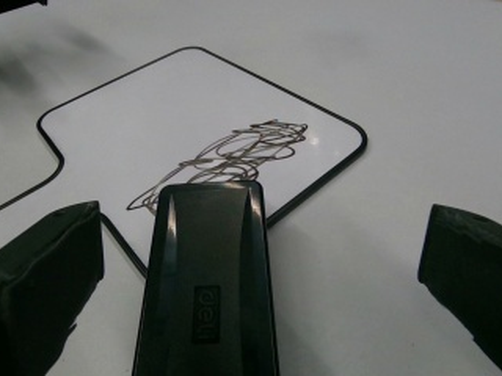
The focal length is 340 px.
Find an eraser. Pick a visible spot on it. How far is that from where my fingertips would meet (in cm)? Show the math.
Where the fingertips would meet: pixel (252, 207), depth ≈ 11.2 cm
Eraser: pixel (207, 274), depth ≈ 13.3 cm
Forward = object depth − fingertip depth = 13.3 − 11.2 = 2.1 cm
Right of the fingertips ≈ -1.6 cm
Down from the fingertips ≈ 2.8 cm
Straight-line distance = √(forward² + right² + down²) = √(2.1² + (-1.6)² + 2.8²) = 3.8 cm
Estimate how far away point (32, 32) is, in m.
0.42
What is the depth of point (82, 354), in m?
0.15
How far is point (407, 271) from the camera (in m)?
0.16
